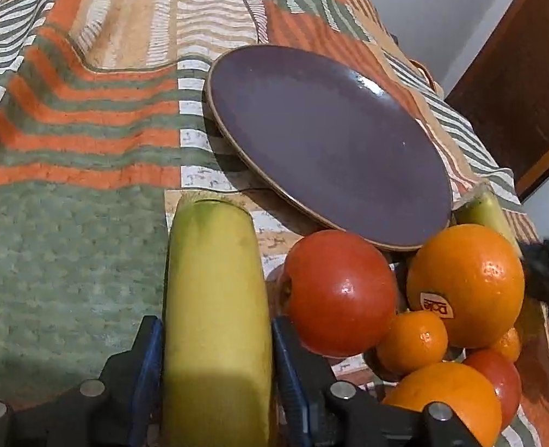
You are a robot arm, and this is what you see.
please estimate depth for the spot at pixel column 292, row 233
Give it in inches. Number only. 6.6
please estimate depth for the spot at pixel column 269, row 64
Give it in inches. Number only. 9.5
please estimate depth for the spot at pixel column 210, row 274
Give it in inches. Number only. 4.4
